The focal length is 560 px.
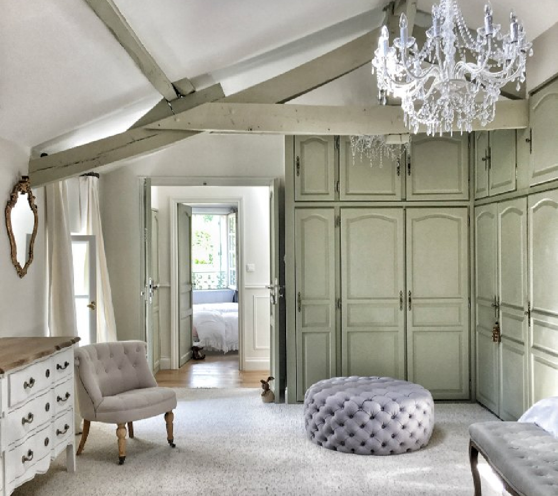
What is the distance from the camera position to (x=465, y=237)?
5008mm

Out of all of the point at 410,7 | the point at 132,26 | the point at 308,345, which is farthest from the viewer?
the point at 308,345

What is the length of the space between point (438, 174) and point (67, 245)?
10.4 feet

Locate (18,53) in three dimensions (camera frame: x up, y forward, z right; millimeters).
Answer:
(945, 2711, -1264)

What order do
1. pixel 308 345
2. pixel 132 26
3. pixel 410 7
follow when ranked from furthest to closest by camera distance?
pixel 308 345, pixel 410 7, pixel 132 26

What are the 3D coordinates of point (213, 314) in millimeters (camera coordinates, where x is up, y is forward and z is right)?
(-898, 7574, -888)

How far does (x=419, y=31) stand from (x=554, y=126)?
1376 millimetres

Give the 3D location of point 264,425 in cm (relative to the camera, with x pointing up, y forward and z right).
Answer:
(-141, 444, -11)

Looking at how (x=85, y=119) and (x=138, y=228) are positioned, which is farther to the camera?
(x=138, y=228)

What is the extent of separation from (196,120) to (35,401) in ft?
6.59

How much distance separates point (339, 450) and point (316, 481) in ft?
1.72

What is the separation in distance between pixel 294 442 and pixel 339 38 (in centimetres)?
311

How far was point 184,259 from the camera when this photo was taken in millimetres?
6832

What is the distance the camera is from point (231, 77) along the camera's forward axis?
440cm

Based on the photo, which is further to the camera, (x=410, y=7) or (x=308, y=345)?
(x=308, y=345)

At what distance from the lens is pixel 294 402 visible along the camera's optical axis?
16.5 ft

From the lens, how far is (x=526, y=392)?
3986 millimetres

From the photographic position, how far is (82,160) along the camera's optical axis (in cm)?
371

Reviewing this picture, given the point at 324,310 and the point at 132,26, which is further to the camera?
the point at 324,310

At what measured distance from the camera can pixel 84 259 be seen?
476 centimetres

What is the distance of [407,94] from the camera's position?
2.88 metres

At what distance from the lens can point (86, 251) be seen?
15.7 feet

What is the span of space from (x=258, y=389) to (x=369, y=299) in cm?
153
